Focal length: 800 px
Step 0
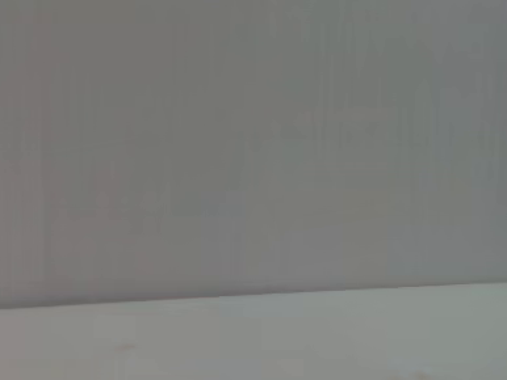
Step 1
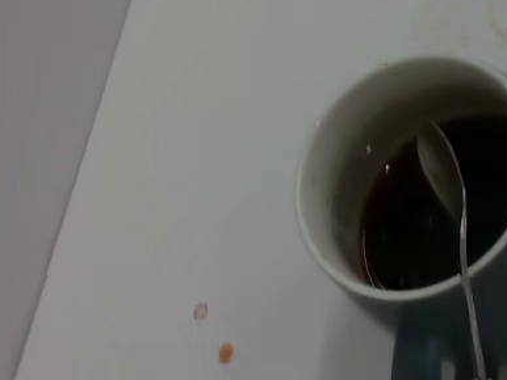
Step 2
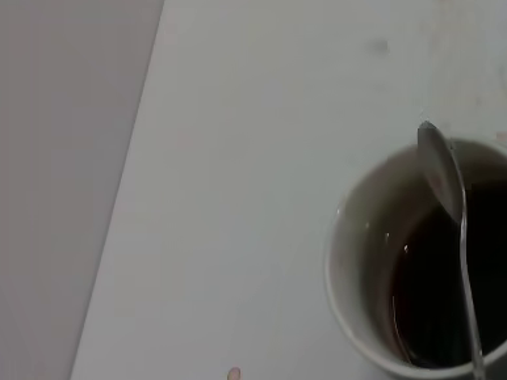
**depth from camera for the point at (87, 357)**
Approx. 45 centimeters.

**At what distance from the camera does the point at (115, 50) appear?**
Approx. 49 centimeters.

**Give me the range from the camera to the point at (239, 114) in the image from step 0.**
Approx. 47 centimeters.

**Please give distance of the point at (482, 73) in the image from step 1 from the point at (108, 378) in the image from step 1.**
Approx. 24 centimeters.

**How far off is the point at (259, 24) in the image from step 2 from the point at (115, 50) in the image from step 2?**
Approx. 9 centimeters.

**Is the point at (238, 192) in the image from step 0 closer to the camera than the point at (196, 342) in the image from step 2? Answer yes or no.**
No.

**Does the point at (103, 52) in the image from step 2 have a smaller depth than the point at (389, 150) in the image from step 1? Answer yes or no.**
No.

